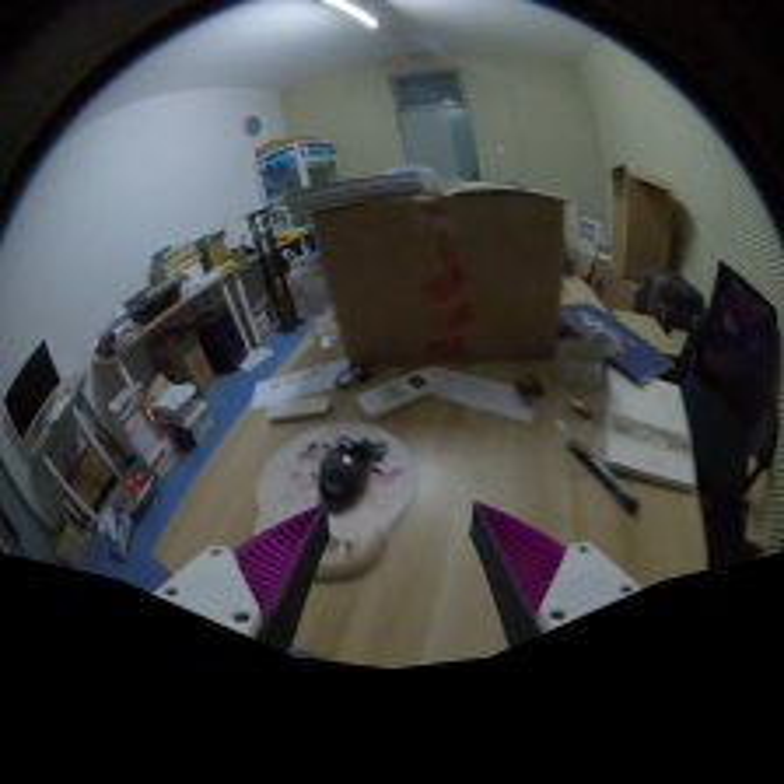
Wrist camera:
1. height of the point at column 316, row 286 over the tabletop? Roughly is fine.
It's 15 cm up.
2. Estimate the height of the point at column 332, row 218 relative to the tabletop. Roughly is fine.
Its height is 30 cm.
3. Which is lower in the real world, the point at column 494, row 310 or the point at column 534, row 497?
The point at column 534, row 497 is lower.
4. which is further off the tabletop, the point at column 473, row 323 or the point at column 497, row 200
It's the point at column 497, row 200.
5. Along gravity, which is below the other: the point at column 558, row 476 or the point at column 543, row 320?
It's the point at column 558, row 476.
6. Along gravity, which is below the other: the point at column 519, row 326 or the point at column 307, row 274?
The point at column 519, row 326 is lower.
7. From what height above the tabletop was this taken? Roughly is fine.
It's 34 cm up.
